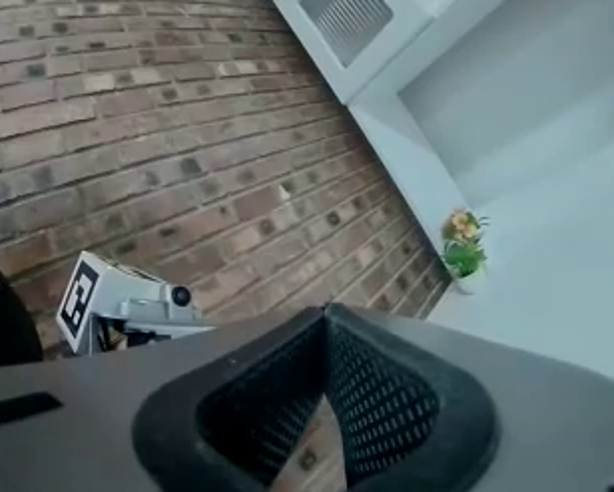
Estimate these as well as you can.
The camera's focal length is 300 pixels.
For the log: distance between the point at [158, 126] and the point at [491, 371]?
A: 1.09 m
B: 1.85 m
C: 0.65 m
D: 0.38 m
C
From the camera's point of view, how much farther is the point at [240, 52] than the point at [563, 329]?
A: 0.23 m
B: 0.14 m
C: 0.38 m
C
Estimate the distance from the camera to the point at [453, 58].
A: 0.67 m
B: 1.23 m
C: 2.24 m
A
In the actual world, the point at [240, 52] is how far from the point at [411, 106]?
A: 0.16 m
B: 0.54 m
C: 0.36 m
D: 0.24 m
B
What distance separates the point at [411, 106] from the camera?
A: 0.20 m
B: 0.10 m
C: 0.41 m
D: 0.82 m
D
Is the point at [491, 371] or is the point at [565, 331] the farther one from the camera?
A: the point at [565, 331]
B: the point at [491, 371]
A
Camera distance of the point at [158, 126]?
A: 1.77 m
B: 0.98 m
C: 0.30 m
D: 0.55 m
D
